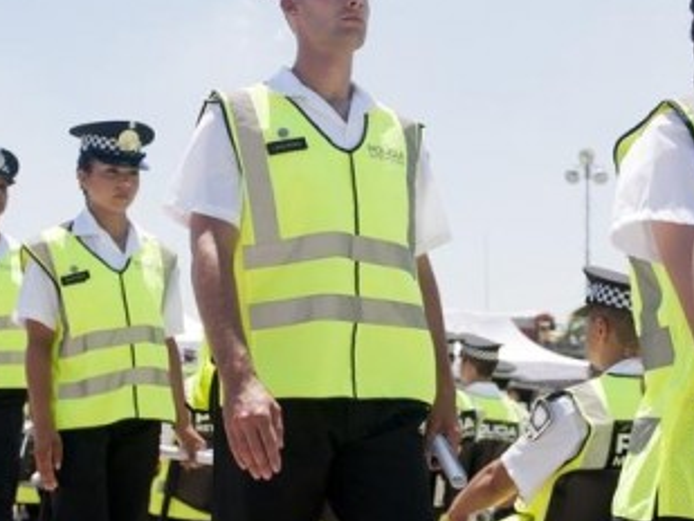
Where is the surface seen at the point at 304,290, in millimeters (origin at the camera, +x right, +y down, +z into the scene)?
(-115, 81, 4313)

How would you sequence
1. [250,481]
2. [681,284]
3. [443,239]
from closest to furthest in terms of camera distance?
[681,284] → [250,481] → [443,239]

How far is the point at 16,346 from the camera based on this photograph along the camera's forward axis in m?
8.03

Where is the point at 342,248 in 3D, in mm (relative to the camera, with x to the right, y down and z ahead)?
(-12, -34, 4362)

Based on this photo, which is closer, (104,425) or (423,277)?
(423,277)

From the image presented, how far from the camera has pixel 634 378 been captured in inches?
210

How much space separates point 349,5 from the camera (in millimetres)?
4713

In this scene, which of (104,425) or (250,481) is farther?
(104,425)

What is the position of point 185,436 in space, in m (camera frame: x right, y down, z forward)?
(-0.67, 0.73, 6.68)

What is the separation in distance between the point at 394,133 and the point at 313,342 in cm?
78

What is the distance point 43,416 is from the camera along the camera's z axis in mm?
6494

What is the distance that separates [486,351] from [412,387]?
17.8 ft

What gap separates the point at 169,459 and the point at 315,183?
3339mm

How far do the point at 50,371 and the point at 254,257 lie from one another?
2.56 m

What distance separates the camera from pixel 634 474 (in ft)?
9.72

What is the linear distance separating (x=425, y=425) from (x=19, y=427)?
3.49 m

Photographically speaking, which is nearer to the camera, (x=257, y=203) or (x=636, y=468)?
(x=636, y=468)

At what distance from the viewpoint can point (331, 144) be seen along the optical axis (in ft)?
14.6

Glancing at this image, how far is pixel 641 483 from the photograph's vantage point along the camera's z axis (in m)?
2.92

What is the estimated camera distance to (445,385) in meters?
4.80

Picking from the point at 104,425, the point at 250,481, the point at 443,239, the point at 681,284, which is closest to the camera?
the point at 681,284

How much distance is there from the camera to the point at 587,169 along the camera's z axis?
40.4 meters

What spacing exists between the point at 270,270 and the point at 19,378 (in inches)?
150
